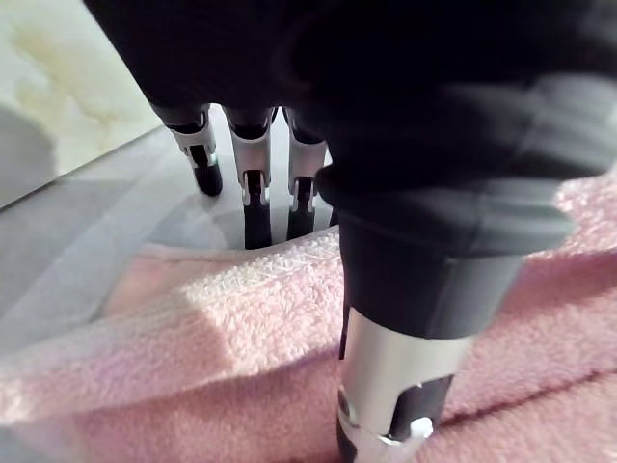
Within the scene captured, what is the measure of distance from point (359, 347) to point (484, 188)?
42mm

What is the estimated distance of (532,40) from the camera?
39 mm

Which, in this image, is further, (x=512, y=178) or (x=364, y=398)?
(x=364, y=398)

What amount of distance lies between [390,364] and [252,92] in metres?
0.066

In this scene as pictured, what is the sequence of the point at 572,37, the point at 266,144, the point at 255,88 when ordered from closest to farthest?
the point at 572,37 < the point at 255,88 < the point at 266,144

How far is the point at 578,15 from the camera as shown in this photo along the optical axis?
37 mm

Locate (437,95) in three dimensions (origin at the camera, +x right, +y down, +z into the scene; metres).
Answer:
(0.019, -0.023, 0.046)

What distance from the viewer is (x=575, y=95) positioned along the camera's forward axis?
0.151ft

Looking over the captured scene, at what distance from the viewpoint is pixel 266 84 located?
60mm

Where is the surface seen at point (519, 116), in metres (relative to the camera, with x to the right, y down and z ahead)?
(0.033, -0.020, 0.047)

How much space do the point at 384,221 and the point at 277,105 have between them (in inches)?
1.45

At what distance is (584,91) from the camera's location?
1.80 inches

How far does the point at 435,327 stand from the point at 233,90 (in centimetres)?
6.5

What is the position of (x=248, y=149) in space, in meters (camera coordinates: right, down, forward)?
(-0.029, -0.039, 0.124)

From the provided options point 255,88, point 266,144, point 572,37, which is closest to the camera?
point 572,37

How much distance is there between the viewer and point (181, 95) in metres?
0.072

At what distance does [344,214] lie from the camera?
0.191 ft

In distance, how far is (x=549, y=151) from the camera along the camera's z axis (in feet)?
0.157

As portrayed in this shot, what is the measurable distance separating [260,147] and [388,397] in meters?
0.103

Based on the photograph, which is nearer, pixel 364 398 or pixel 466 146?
pixel 466 146

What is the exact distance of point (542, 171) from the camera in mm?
49

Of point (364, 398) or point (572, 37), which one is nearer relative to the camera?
point (572, 37)
